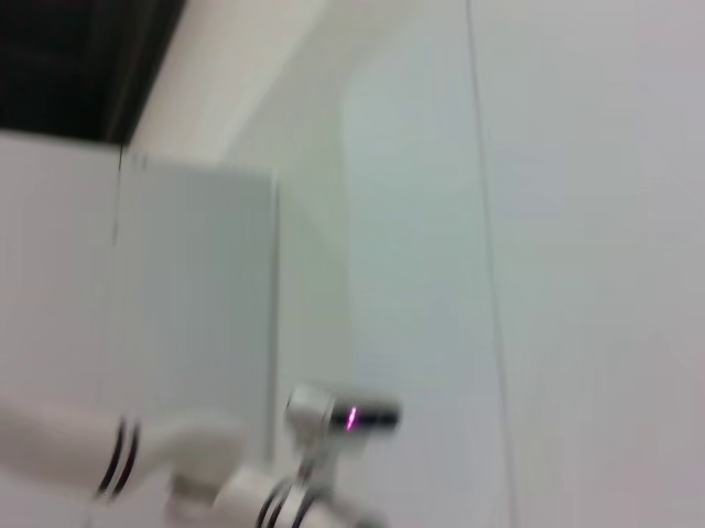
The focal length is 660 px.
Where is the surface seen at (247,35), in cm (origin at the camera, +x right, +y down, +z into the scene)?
(-32.0, -65.8, 190.6)

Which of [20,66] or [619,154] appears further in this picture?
[20,66]

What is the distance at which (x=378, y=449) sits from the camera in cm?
113.8

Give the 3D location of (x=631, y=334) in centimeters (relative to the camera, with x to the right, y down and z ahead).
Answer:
(28.6, 7.2, 70.8)

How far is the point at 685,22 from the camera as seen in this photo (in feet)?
2.202

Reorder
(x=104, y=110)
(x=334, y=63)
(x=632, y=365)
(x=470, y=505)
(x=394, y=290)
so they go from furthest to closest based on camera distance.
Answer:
(x=104, y=110)
(x=334, y=63)
(x=394, y=290)
(x=470, y=505)
(x=632, y=365)

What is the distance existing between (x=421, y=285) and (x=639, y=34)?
483 millimetres

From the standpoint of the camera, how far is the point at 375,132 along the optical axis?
4.004 feet

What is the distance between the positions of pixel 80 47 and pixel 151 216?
2644 mm

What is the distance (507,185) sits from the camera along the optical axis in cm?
89.2

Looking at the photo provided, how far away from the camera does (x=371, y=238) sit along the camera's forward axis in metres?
1.213

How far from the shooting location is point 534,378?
2.713 feet

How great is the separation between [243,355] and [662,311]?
1077mm

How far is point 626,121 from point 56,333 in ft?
4.000

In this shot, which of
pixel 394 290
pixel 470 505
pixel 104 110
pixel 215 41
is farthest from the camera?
pixel 104 110

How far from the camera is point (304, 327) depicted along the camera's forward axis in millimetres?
1477

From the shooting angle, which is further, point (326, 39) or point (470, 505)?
point (326, 39)

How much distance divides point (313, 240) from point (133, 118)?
2.300 m

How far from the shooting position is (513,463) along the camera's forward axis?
0.845m

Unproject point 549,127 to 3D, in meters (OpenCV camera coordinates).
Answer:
(0.234, -0.174, 0.830)

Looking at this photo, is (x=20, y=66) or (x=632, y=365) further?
(x=20, y=66)

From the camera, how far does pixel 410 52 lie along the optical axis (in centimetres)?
111.7

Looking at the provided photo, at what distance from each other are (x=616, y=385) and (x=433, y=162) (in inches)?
18.34
